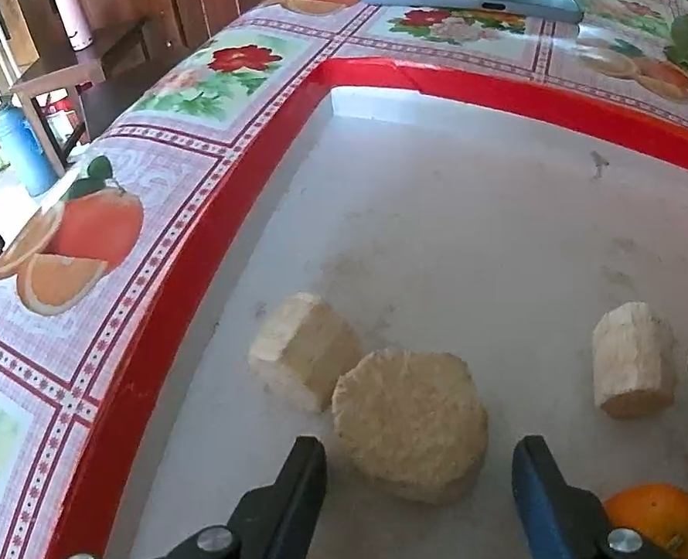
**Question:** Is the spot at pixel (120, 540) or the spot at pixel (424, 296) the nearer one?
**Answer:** spot at pixel (120, 540)

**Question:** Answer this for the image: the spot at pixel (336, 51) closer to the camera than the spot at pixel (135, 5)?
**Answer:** yes

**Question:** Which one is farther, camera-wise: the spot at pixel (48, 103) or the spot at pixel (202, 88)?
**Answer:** spot at pixel (48, 103)

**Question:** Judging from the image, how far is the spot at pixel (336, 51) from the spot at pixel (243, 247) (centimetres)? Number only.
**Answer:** 15.8

